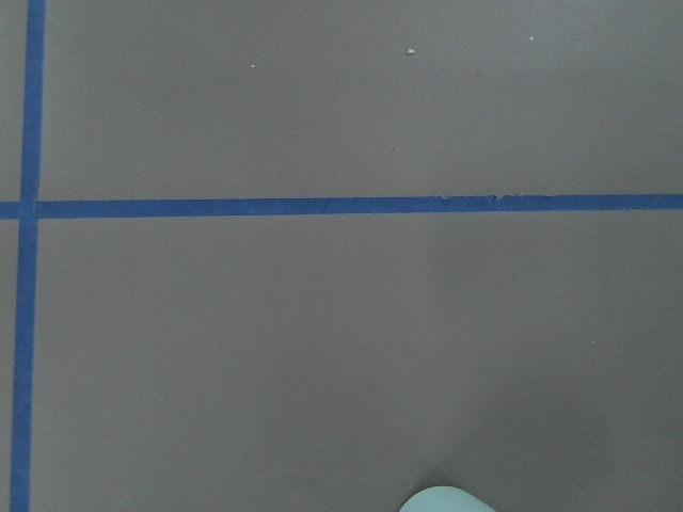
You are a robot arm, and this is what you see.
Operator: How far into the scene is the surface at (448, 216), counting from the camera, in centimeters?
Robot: About 29.0 centimeters
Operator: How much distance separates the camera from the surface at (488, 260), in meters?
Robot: About 0.289 meters
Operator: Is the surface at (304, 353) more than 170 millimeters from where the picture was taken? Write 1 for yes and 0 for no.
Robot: 1
